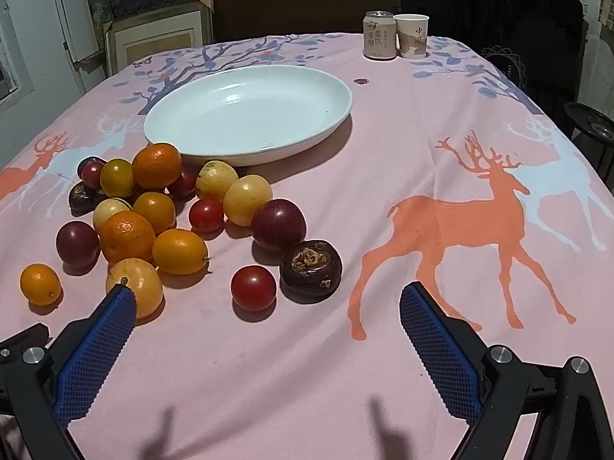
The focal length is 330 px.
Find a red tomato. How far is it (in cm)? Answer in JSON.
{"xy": [254, 283], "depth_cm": 19.9}
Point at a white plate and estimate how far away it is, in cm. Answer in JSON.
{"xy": [256, 114], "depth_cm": 41.7}
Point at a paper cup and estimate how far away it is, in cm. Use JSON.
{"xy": [413, 27], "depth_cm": 51.4}
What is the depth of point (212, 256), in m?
0.249
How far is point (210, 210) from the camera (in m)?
0.262
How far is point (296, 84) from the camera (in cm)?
45.9
